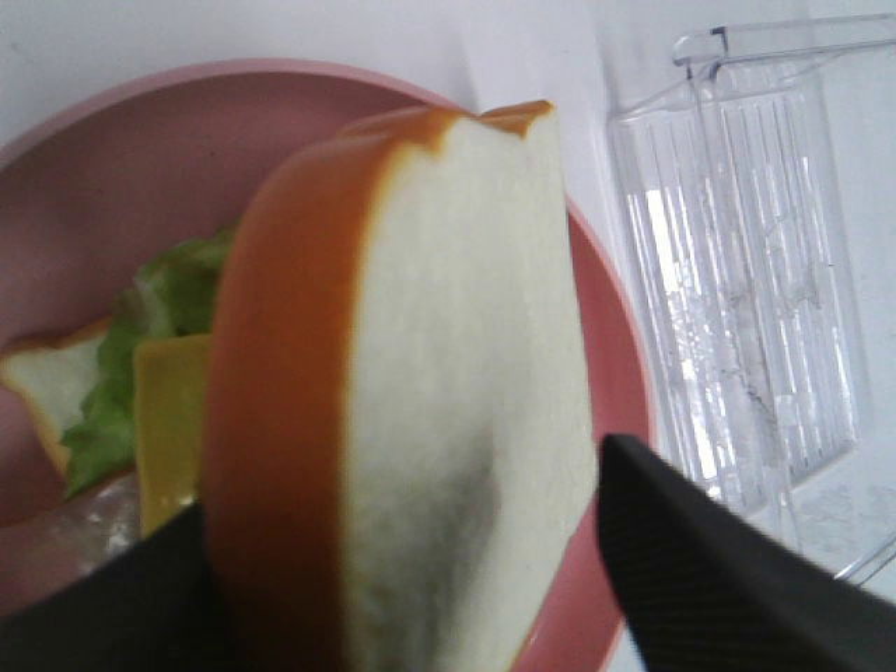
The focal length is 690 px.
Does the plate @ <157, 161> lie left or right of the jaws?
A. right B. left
B.
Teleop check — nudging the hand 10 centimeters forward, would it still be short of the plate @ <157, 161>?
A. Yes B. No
B.
